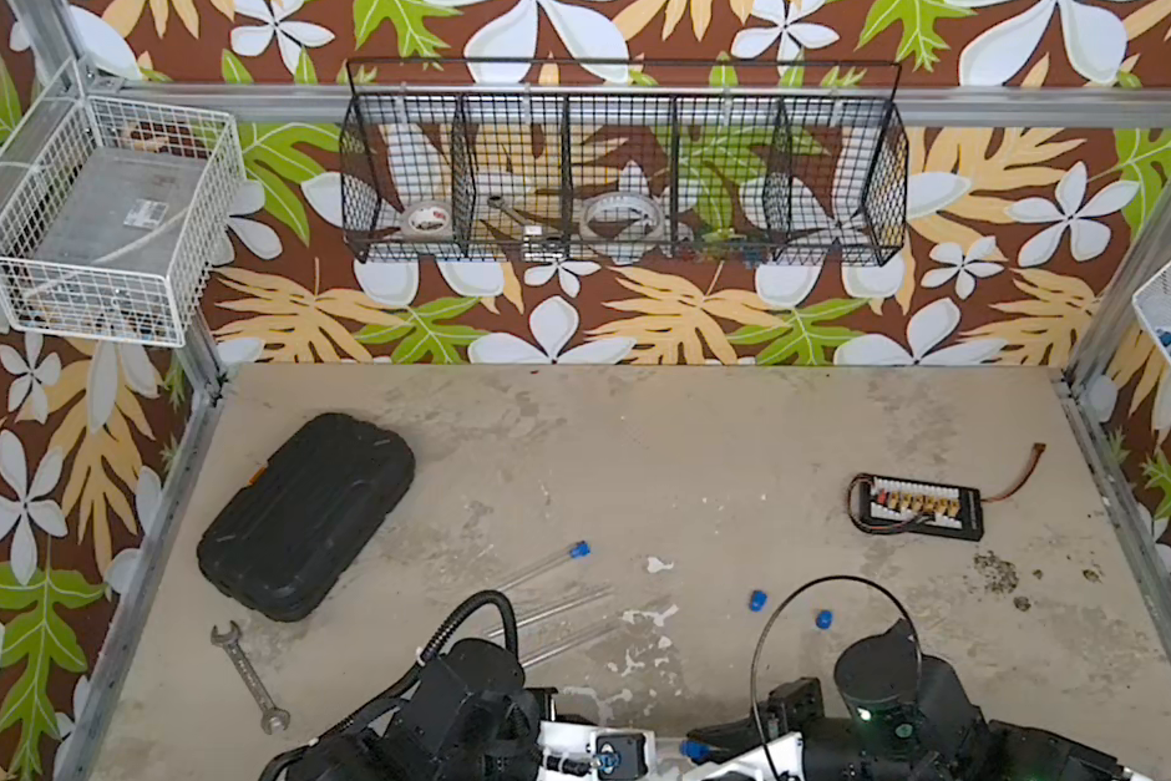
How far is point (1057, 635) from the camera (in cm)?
99.1
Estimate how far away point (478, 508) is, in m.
1.089
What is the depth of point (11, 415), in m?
0.857
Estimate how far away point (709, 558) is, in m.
1.056
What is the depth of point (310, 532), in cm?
99.3
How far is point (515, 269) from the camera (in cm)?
114.6
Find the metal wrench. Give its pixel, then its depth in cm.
(274, 720), 92.0 cm
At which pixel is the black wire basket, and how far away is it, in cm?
(713, 163), 100.4 cm
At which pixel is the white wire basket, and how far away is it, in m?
(110, 221), 0.873 m
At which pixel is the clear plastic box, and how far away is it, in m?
(127, 209), 0.875 m
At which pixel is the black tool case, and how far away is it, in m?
(308, 516), 1.005 m
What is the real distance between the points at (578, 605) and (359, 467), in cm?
30.0
